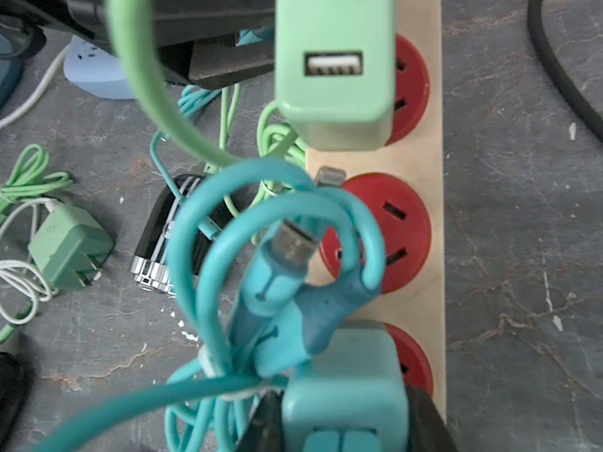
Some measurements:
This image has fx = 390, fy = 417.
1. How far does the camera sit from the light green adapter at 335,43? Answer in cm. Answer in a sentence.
The light green adapter at 335,43 appears at a camera distance of 7.7 cm.
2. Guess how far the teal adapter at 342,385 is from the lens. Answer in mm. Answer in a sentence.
In camera coordinates, the teal adapter at 342,385 has a depth of 81 mm.
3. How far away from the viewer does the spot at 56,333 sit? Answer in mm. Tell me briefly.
The spot at 56,333 sits 309 mm from the camera.
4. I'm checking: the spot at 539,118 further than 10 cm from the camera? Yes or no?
yes
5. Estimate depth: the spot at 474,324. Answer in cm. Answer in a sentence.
In this image, the depth of the spot at 474,324 is roughly 18.6 cm.
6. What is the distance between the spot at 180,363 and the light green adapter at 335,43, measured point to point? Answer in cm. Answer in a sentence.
The light green adapter at 335,43 lies at a distance from the spot at 180,363 of about 22.6 cm.
